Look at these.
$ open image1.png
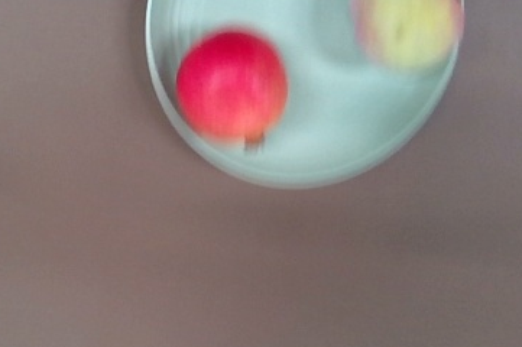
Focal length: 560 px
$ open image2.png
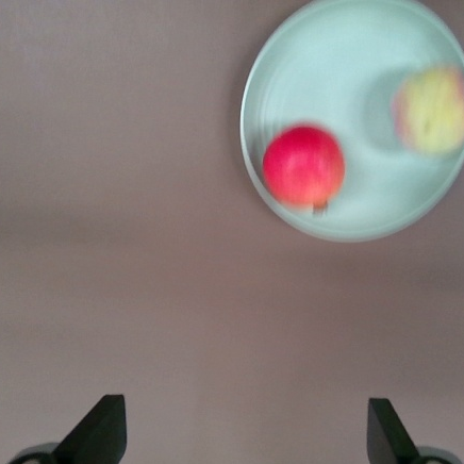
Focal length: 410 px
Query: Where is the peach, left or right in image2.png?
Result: Right.
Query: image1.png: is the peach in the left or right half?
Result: Right.
